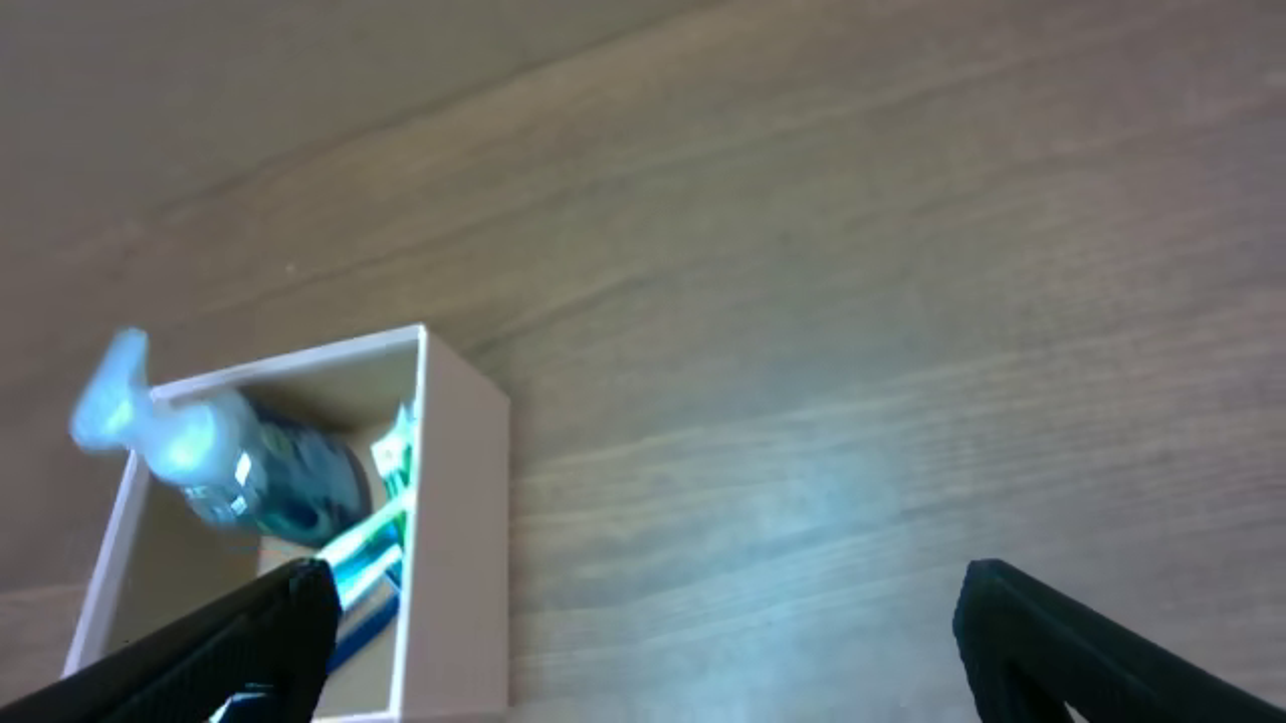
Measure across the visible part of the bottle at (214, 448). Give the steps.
True size: about 15.6 cm
Endpoints: (92, 380), (349, 525)
Size in pixels = sqrt((349 - 92)^2 + (525 - 380)^2) = 295 px
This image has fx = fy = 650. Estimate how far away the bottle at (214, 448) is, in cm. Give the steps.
Depth = focal length * true size / size in pixels = 650 * 15.6 / 295 = 34.4 cm
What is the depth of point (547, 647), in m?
0.357
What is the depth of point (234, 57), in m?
0.532
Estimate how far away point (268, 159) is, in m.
0.627
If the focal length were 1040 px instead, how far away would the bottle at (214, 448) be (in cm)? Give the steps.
Depth = focal length * true size / size in pixels = 1040 * 15.6 / 295 = 55.0 cm
